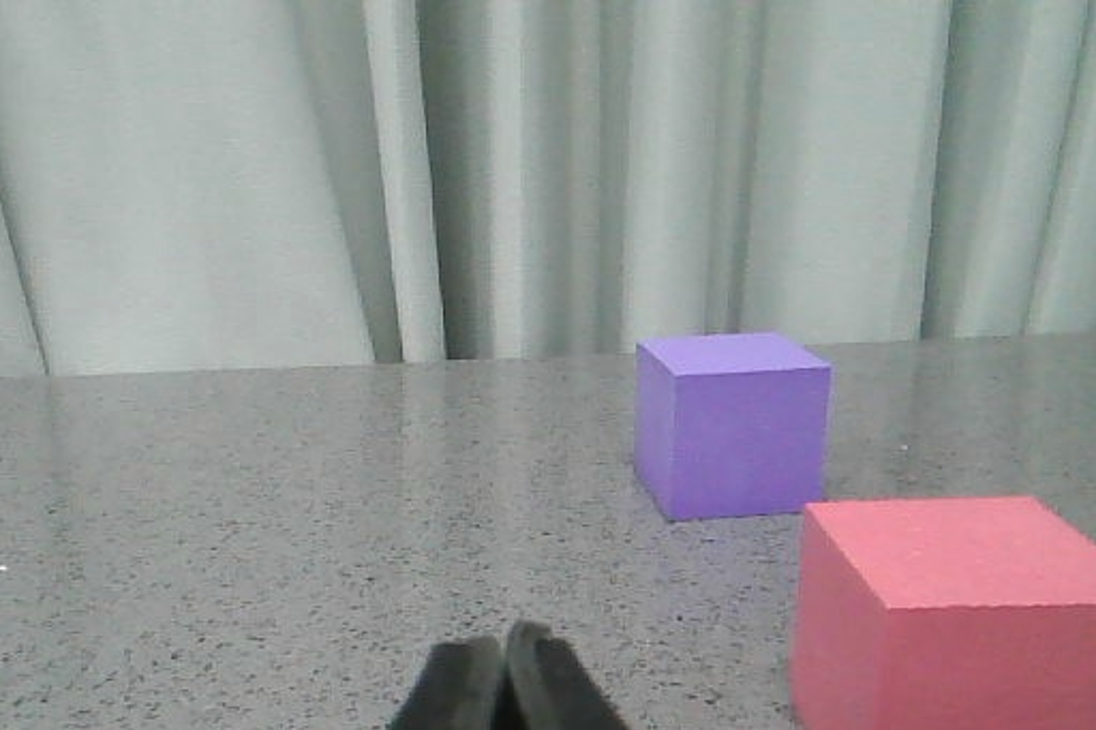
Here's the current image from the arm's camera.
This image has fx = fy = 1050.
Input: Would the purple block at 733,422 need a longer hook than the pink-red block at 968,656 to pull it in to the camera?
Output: yes
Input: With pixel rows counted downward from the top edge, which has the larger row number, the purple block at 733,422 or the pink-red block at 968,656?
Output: the pink-red block
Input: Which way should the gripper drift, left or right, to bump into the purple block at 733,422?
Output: right
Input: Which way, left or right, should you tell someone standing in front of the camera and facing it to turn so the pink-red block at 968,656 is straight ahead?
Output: left
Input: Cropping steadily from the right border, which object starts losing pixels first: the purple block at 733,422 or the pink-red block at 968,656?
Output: the pink-red block
